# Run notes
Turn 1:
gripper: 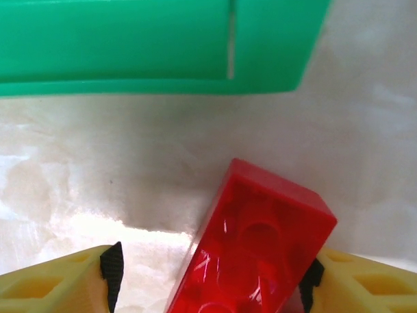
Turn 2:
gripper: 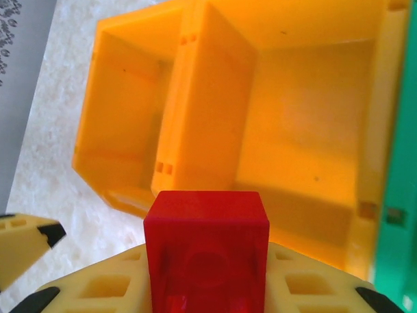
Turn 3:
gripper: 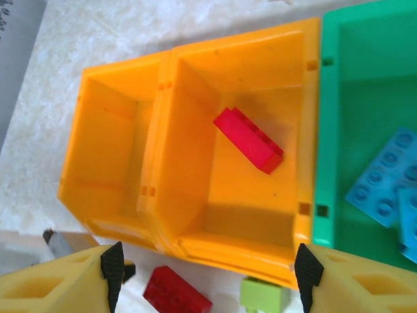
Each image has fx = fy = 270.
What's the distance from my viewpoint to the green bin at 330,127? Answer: about 15.3 cm
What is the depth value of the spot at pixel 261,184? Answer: about 24.6 cm
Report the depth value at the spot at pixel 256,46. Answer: about 19.8 cm
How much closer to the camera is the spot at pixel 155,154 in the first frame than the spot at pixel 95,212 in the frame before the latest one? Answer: 25.4 cm
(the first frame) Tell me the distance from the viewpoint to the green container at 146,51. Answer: about 5.5 cm
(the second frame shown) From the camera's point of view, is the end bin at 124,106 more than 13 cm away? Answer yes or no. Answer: yes
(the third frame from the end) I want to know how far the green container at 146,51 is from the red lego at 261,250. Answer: about 6.1 cm
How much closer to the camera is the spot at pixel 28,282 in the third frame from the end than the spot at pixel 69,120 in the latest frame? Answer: 35.6 cm
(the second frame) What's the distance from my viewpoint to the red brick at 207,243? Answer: about 6.9 cm
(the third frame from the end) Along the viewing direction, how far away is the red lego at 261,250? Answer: about 7.8 cm
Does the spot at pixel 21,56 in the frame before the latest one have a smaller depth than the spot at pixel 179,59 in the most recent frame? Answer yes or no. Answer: no
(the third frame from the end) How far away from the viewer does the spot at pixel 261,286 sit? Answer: about 8.1 cm
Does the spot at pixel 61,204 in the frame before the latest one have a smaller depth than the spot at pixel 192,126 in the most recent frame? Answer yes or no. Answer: no
